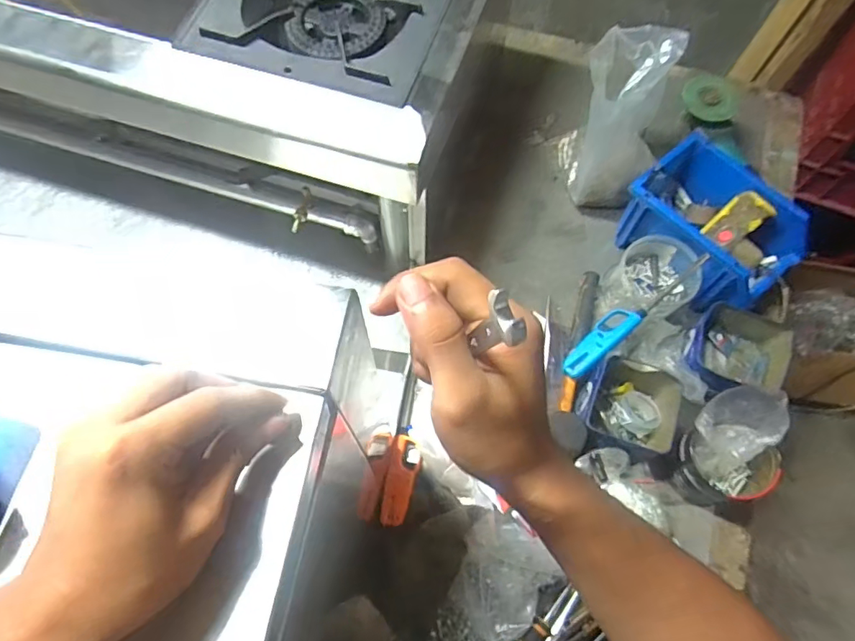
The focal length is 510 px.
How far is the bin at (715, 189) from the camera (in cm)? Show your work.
Edges: (642, 174), (774, 285)
Real span ≈ 26.8 cm
Apparent span = sqrt((774 - 642)^2 + (285 - 174)^2) = 172 px
Distance = focal length * real span / apparent span = 510 * 26.8 / 172 = 79.5 cm
